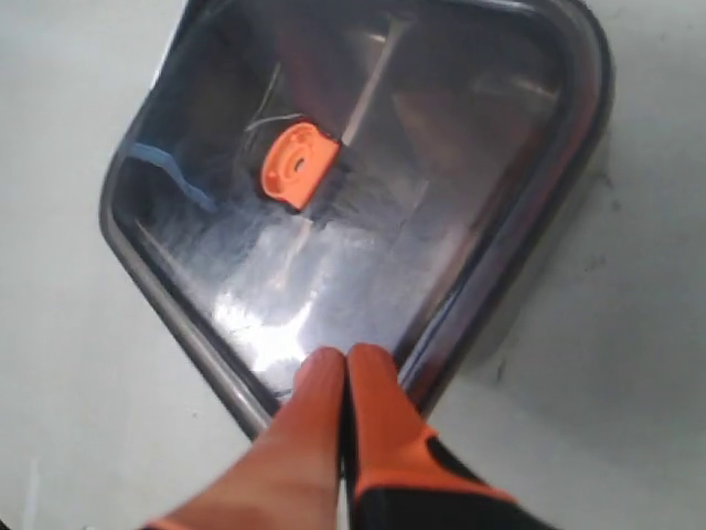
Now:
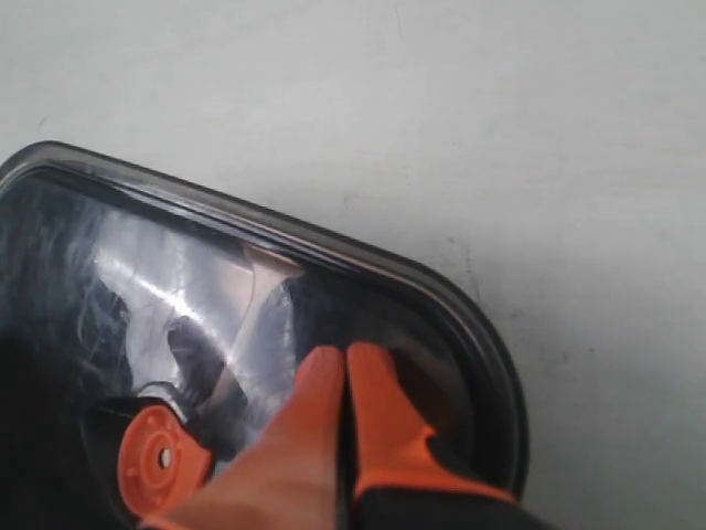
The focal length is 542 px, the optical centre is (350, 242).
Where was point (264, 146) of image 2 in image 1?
out of view
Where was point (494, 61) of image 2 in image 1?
out of view
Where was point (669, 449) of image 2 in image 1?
out of view
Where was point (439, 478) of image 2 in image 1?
on the gripper
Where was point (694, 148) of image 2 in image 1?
out of view
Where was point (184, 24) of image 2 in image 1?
out of view
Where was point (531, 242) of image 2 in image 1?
out of view
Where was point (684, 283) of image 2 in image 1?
out of view
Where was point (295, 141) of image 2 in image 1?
out of view
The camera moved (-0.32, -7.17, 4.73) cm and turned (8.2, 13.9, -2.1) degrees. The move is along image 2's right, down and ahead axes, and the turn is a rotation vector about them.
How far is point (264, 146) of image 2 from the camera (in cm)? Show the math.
Match in image 1: out of view, so can't triangulate
Depth by eye ≈ 24.5 cm
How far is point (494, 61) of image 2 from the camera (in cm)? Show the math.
Match in image 1: out of view, so can't triangulate
Depth by eye ≈ 20.7 cm
